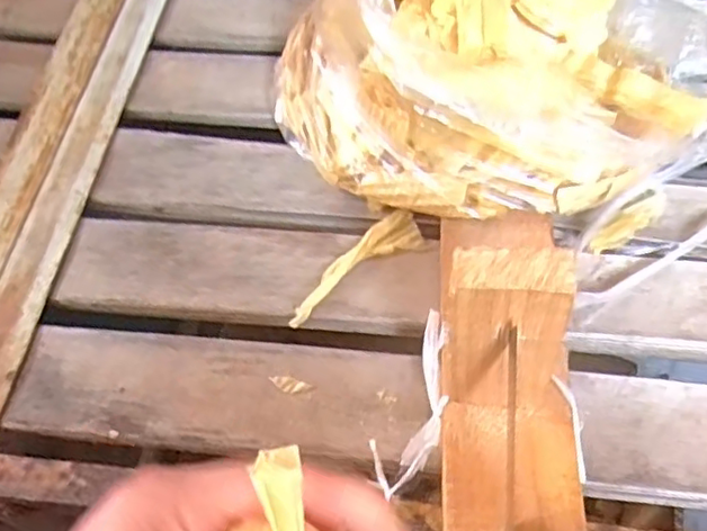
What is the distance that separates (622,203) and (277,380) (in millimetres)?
219

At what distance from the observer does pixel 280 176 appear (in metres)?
0.43

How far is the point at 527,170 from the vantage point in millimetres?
360

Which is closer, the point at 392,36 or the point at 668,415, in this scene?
the point at 392,36

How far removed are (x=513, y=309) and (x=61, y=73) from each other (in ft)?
1.29

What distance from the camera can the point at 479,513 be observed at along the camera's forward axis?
29.4 centimetres

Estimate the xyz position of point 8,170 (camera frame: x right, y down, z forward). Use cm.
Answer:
(-22.1, -6.1, 44.3)

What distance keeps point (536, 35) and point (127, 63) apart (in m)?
0.29

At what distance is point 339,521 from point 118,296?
0.766 ft

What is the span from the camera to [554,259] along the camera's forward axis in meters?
0.24

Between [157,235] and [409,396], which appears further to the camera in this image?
[157,235]

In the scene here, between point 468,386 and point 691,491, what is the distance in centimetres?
11.5

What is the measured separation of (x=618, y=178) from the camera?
35.5 cm

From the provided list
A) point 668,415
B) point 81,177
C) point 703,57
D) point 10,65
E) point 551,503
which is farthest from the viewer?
point 10,65

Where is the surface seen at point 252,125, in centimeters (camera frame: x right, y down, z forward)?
(-6.7, -9.3, 46.2)

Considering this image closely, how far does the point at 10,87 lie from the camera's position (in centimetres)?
49.4

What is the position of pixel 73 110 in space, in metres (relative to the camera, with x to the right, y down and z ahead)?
(-0.191, -0.106, 0.473)

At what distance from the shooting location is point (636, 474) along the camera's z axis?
320 mm

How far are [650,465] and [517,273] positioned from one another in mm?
149

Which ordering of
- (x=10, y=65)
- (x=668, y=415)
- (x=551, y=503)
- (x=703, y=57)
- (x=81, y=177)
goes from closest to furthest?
1. (x=551, y=503)
2. (x=668, y=415)
3. (x=703, y=57)
4. (x=81, y=177)
5. (x=10, y=65)

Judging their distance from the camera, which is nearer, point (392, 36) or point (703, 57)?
point (392, 36)

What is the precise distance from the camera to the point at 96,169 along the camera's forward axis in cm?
44.1

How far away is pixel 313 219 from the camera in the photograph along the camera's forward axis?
1.354 feet
